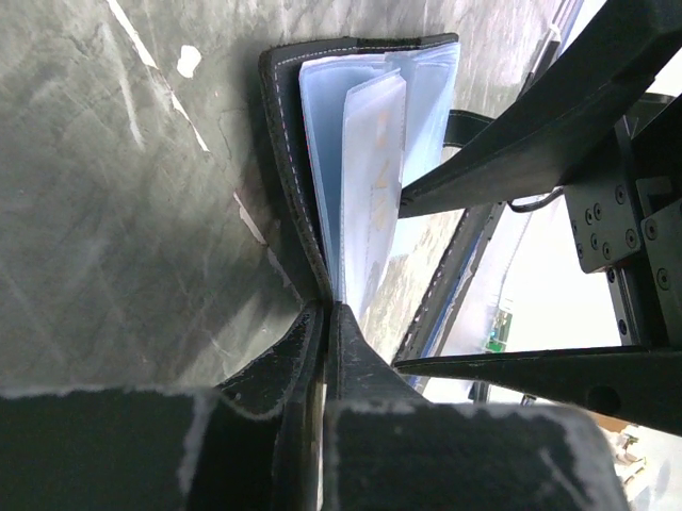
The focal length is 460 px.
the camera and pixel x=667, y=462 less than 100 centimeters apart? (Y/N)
N.
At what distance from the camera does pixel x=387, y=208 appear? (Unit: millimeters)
~177 millimeters.
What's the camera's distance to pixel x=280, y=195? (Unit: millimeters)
~150 millimeters.
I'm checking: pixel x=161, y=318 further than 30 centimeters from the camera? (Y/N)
N.
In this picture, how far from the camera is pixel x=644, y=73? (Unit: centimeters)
~11.3 centimeters.
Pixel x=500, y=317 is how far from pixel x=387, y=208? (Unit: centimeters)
~76.9 centimeters.
